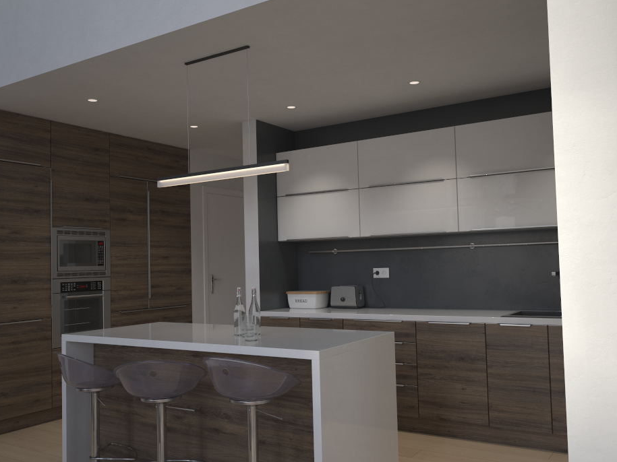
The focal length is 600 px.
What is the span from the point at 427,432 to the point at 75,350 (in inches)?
97.4

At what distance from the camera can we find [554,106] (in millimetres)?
2151

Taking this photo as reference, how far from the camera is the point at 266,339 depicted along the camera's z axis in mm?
3127

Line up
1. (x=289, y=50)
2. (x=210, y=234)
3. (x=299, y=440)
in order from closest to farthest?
1. (x=299, y=440)
2. (x=289, y=50)
3. (x=210, y=234)

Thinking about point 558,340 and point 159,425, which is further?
point 558,340

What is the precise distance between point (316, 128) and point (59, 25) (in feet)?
8.03

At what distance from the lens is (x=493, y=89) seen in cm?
447

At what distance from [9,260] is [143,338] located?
1.97 meters

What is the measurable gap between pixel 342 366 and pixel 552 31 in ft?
5.46

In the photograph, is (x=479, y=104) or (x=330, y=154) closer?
(x=479, y=104)

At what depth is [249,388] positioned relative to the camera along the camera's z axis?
2.60 metres

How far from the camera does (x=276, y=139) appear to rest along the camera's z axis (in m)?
5.40

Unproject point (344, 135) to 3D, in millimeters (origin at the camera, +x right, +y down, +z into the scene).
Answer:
(326, -861, 5371)

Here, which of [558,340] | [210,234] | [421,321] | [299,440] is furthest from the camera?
[210,234]

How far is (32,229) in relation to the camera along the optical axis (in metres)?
4.80

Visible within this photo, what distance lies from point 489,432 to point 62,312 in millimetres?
6228

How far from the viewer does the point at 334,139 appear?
5427mm

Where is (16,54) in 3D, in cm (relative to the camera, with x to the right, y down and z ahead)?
(-195, -118, 398)

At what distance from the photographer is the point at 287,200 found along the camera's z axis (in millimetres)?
5295

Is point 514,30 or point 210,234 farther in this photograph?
point 210,234

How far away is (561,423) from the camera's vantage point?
377cm

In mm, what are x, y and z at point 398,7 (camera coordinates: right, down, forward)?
(445, -1112, 2979)

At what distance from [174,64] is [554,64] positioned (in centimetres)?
236
